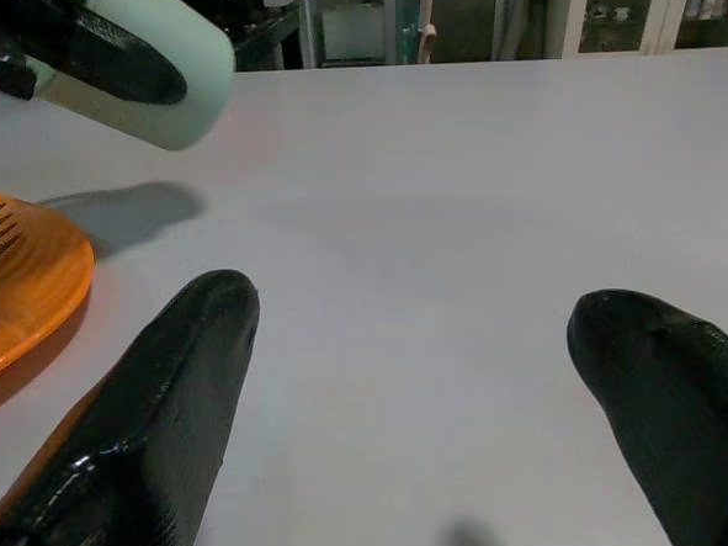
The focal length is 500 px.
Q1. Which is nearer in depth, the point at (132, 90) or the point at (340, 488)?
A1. the point at (340, 488)

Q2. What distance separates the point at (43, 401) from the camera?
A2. 0.191 m

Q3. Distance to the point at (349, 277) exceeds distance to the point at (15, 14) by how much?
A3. 0.070 m

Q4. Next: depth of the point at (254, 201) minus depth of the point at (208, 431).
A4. 0.254 m

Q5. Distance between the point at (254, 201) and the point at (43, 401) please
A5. 0.174 m

